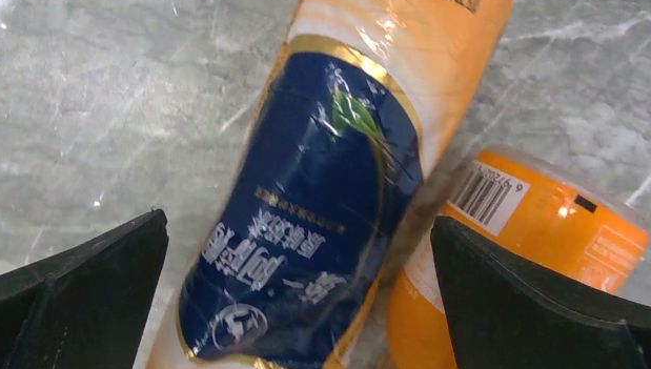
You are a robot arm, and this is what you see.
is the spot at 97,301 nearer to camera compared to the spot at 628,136 yes
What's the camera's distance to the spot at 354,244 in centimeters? 14.5
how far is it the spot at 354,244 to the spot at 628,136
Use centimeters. 15.3
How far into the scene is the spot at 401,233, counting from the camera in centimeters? 20.1
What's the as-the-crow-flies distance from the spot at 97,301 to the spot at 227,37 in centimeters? 11.8
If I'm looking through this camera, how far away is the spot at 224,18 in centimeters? 18.2
